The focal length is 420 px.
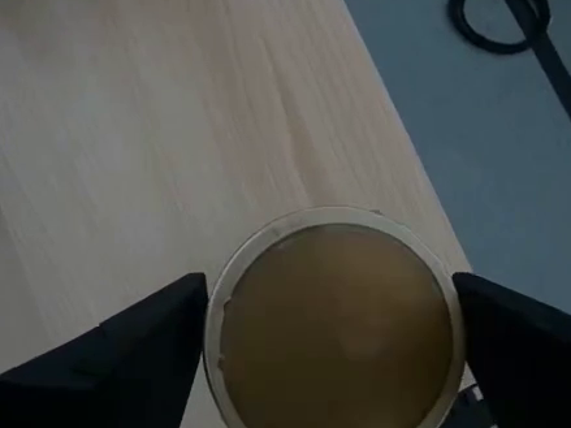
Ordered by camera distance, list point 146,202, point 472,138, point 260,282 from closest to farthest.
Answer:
point 260,282, point 146,202, point 472,138

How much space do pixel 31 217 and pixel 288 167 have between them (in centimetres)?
12.5

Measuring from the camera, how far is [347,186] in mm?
213

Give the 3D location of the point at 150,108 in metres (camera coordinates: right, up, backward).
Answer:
(-0.067, 0.053, -0.211)

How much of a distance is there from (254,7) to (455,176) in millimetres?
1044

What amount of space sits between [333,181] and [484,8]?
1323 mm

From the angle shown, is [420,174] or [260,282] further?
[420,174]

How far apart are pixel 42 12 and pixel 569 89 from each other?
1422 mm

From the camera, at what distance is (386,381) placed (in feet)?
0.293

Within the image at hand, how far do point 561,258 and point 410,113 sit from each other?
0.574 m

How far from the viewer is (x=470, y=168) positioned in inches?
45.57

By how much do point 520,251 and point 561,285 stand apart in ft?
0.472

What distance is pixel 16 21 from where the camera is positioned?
0.695 ft

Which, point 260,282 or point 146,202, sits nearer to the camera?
point 260,282

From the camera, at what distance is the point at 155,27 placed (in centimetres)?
21.8

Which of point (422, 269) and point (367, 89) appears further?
point (367, 89)

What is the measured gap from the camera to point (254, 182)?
20.9 cm

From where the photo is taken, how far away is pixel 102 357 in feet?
0.205

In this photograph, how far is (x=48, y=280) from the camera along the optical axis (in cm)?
33.3

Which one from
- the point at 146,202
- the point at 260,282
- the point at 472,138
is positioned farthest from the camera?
the point at 472,138

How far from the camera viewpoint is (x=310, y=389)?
0.288ft

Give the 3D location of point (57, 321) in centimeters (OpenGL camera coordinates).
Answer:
(-17.8, -8.5, -32.8)

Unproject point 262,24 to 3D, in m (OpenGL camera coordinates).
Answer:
(-0.012, 0.100, -0.223)
